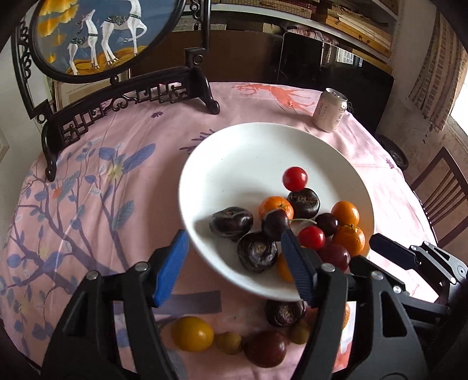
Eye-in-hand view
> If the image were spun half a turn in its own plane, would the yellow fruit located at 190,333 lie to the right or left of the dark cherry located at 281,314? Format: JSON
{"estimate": "right"}
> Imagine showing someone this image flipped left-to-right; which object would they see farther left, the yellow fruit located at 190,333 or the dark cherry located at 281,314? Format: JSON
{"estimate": "the dark cherry"}
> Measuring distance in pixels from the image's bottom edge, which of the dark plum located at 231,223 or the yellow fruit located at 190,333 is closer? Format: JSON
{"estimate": "the yellow fruit"}
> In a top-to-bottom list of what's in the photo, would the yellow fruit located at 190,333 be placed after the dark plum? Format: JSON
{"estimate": "yes"}
